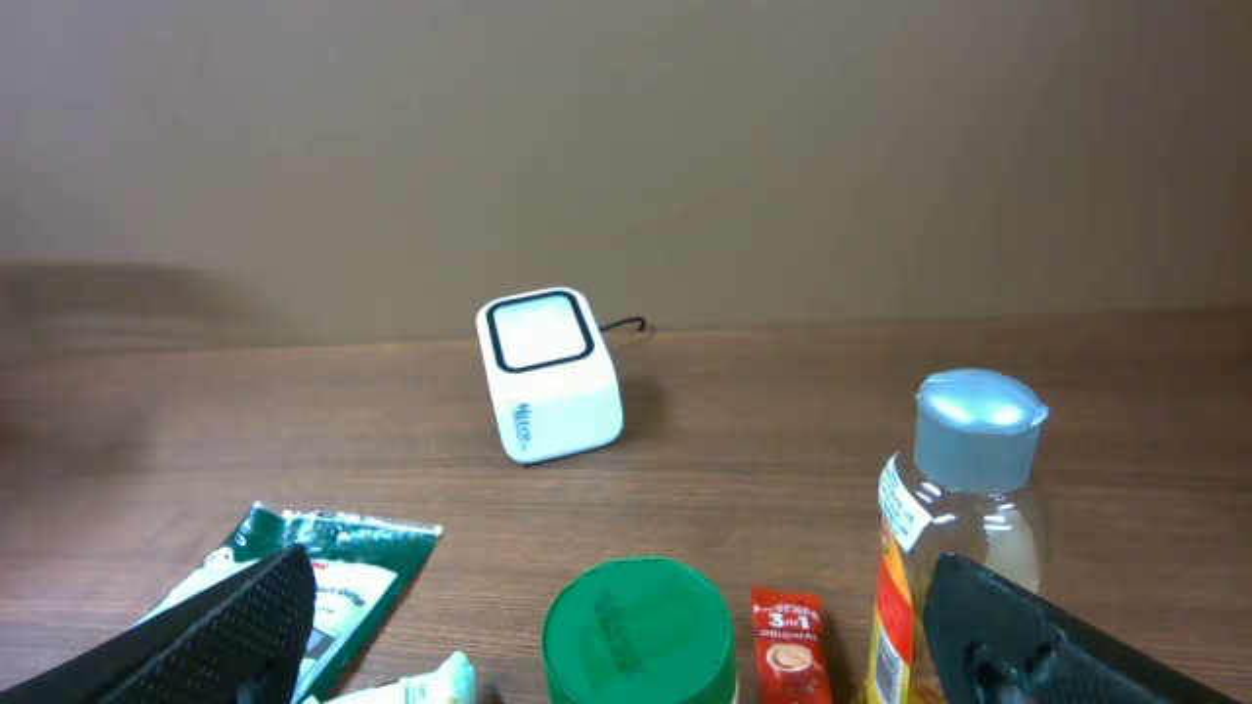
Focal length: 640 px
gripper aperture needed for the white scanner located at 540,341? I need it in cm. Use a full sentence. Edge to edge, the white scanner located at 540,341 spans 8.4 centimetres.
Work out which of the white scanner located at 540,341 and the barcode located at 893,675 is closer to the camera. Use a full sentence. Of the two, the white scanner located at 540,341 and the barcode located at 893,675, the one nearest the camera is the barcode.
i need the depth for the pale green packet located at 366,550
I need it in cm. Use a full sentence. The camera is separated from the pale green packet located at 366,550 by 38.4 centimetres.
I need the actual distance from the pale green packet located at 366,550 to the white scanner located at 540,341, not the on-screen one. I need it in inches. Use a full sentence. The estimated distance from the white scanner located at 540,341 to the pale green packet located at 366,550 is 7.1 inches.
